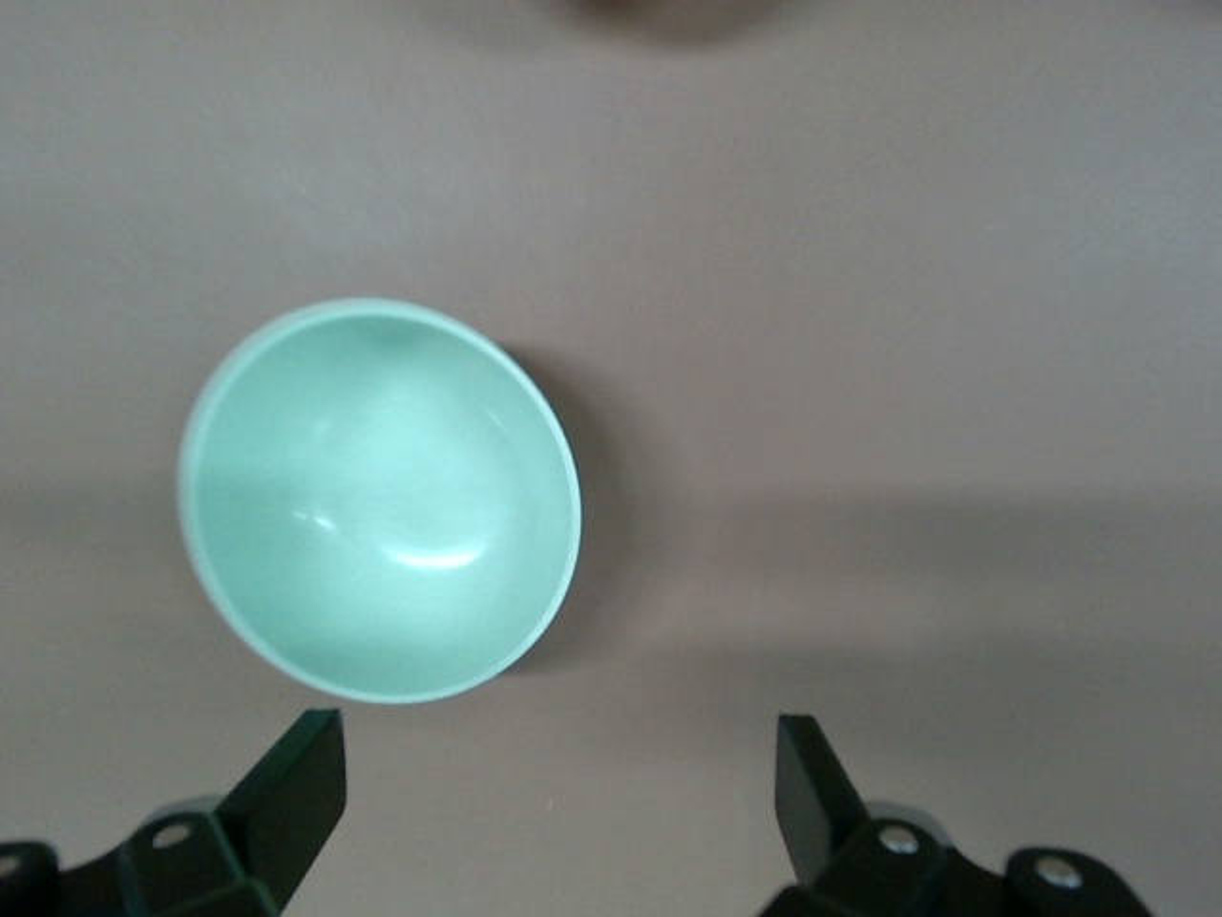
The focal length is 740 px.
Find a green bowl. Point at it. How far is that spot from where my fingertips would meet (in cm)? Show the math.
Where the fingertips would meet: at (567, 730), depth ≈ 16.4 cm
Green bowl: at (379, 501), depth ≈ 29.0 cm
Forward = object depth - fingertip depth = 29.0 - 16.4 = 12.6 cm
Right of the fingertips ≈ -8.2 cm
Down from the fingertips ≈ -4.4 cm
Total distance = √(forward² + right² + down²) = √(12.6² + (-8.2)² + (-4.4)²) = 15.7 cm
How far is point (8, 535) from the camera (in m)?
0.316
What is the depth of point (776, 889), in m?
0.316
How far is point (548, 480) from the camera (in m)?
0.268
